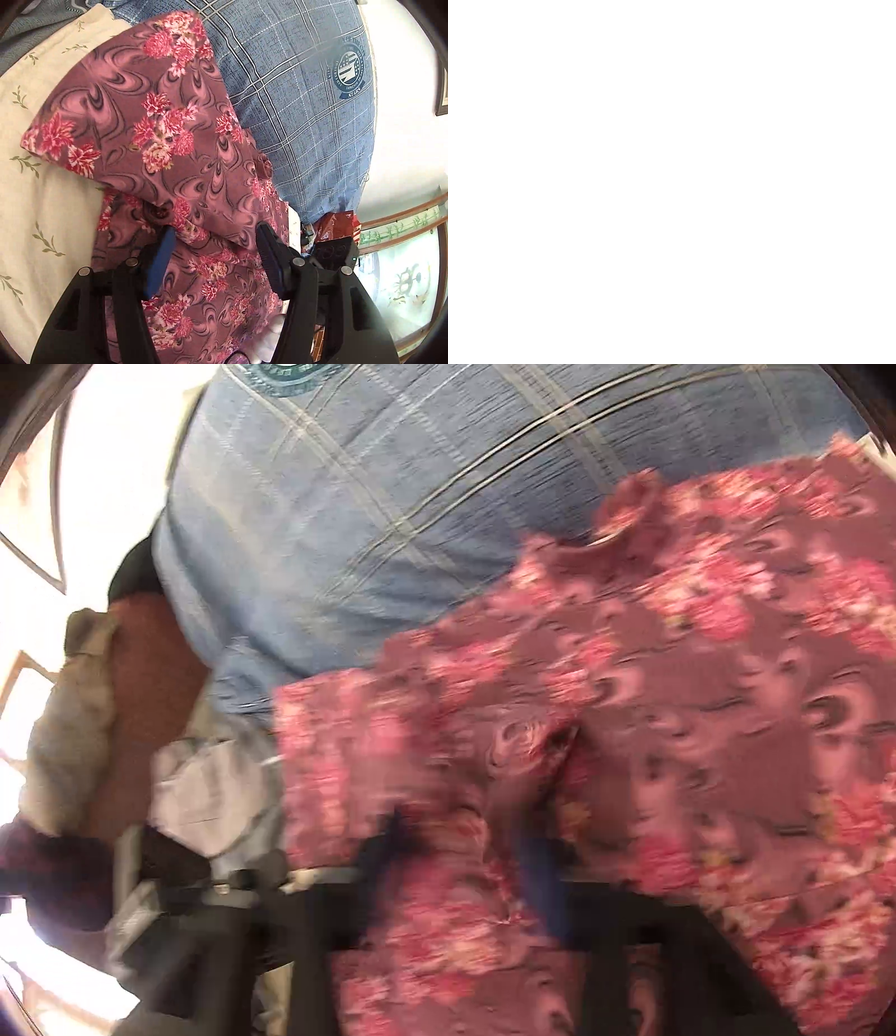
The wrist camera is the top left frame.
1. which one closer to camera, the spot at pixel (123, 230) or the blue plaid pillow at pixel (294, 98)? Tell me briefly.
It looks like the spot at pixel (123, 230) is nearer.
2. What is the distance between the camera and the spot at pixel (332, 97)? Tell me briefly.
25.5 centimetres or so.
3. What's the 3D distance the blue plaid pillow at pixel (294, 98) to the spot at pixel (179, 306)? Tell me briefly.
Roughly 33.4 centimetres in a straight line.
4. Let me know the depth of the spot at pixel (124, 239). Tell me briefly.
That's 9.6 centimetres.
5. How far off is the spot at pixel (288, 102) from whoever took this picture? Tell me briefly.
26.2 centimetres from the camera.
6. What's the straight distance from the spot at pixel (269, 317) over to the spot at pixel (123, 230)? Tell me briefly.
Close to 31.3 centimetres.
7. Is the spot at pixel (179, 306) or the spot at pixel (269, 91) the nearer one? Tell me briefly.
The spot at pixel (179, 306), it seems.
